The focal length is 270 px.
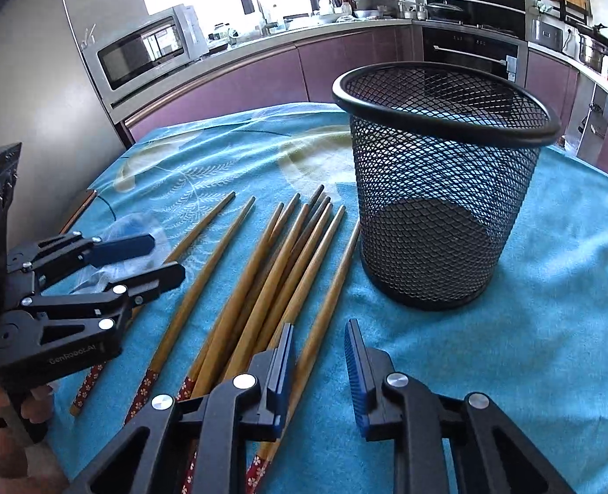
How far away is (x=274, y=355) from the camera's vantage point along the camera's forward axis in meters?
0.094

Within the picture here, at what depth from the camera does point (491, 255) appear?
0.320 ft

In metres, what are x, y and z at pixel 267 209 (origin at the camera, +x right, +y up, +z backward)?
(-0.028, 0.028, -0.202)

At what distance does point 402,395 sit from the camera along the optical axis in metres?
0.065

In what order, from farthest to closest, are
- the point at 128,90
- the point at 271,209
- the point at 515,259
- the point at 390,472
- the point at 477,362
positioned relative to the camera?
the point at 128,90 → the point at 271,209 → the point at 515,259 → the point at 477,362 → the point at 390,472

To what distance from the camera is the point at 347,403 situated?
10.3cm

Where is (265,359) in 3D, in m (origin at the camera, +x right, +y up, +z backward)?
(-0.014, -0.041, -0.092)

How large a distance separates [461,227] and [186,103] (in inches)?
32.57

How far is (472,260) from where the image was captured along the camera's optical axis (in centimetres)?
9.7

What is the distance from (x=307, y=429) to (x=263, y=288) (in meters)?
0.080

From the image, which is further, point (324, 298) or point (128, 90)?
point (128, 90)

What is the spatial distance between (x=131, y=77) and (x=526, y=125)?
40.21 inches

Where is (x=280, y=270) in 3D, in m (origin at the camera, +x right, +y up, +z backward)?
(-0.014, -0.014, -0.157)

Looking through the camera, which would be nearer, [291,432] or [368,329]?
[291,432]

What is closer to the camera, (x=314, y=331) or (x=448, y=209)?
(x=448, y=209)

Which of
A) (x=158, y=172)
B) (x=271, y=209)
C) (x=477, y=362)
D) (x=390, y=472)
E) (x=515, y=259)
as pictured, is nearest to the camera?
(x=390, y=472)

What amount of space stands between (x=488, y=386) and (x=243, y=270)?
148 mm

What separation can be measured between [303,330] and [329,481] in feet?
0.250

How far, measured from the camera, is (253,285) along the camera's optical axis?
0.516 feet

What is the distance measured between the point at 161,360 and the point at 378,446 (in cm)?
12.6

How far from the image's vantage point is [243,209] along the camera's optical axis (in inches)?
7.91

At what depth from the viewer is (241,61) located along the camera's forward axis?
2.445 ft

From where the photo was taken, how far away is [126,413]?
11.4cm
